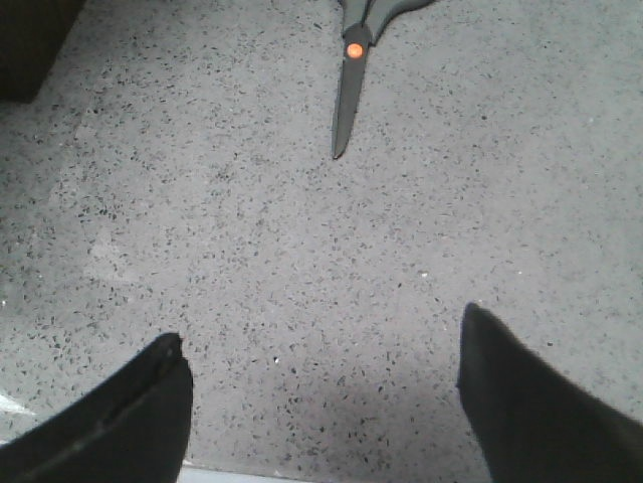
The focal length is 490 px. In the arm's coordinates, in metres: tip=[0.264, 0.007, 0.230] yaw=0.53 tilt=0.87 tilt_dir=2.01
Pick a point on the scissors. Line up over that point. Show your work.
Scissors: pixel (367, 17)
Where the gripper would land: (304, 432)
Gap right in the image ≈ 0.041 m
Gap up in the image ≈ 0.260 m
Image right, in the arm's axes = (cos(yaw), sin(yaw)) = (cos(0.53), sin(0.53)) = (0.863, 0.506)
Image up, in the arm's axes = (-sin(yaw), cos(yaw)) = (-0.506, 0.863)
Move = gap right · image right + gap up · image up = 0.041 · (0.863, 0.506) + 0.260 · (-0.506, 0.863) = (-0.096, 0.245) m
New position = tip + move = (0.264, 0.007) + (-0.096, 0.245) = (0.168, 0.252) m
Length of the move = √((-0.096)² + 0.245²) = 0.263 m
Lined up before moving (within 0.02 m)? 0.263 ≥ 0.02, so no
